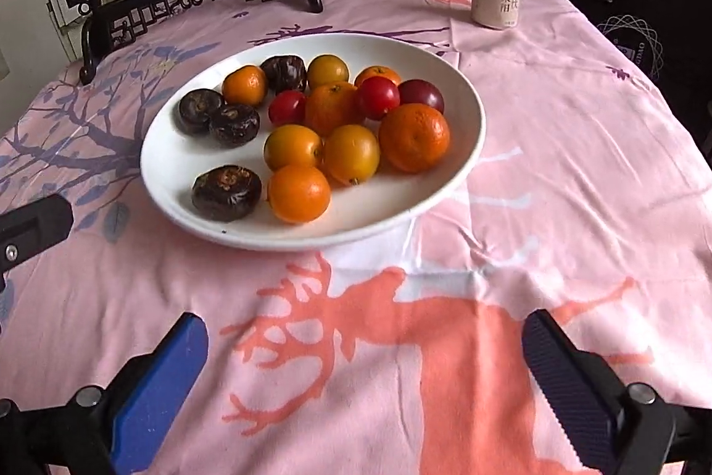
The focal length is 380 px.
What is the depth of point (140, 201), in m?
0.261
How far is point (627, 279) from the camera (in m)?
0.192
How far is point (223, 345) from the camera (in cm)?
18.6
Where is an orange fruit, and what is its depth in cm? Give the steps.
Location: (415, 136)
Endpoints: (380, 146), (449, 129)
Apparent size = √((449 - 380)² + (146 - 129)²) = 71 px
True size ≈ 4.5 cm
Depth = focal length · true size / apparent size = 380 · 4.5 / 71 = 24.1 cm
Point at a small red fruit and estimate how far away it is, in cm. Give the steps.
Location: (377, 94)
Endpoints: (361, 109), (393, 83)
Apparent size = √((393 - 361)² + (109 - 83)²) = 41 px
True size ≈ 2.9 cm
Depth = focal length · true size / apparent size = 380 · 2.9 / 41 = 26.9 cm
